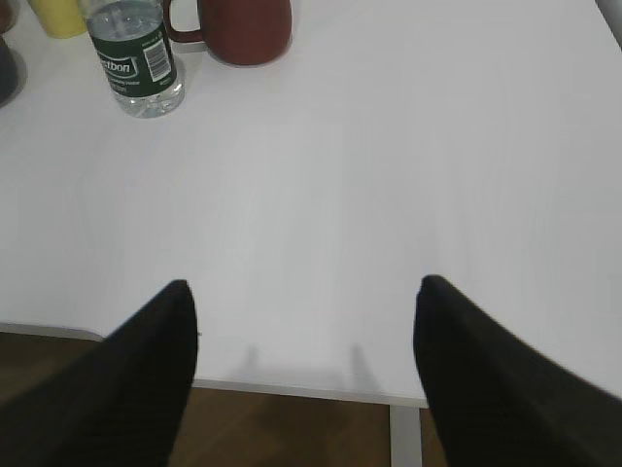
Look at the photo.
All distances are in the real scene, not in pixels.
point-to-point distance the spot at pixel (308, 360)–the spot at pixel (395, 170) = 6 in
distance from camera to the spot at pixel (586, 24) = 17 in
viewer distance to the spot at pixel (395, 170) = 13 in
